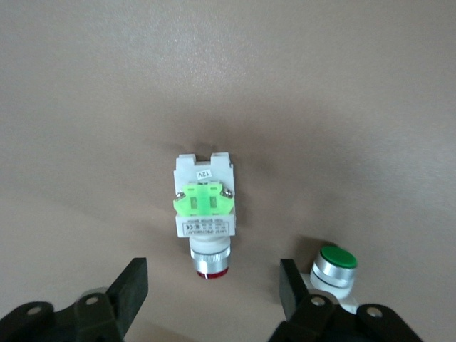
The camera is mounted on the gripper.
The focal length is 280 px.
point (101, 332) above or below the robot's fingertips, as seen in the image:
below
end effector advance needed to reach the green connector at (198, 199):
0.013 metres
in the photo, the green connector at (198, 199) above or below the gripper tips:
above
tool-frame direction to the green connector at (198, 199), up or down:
up
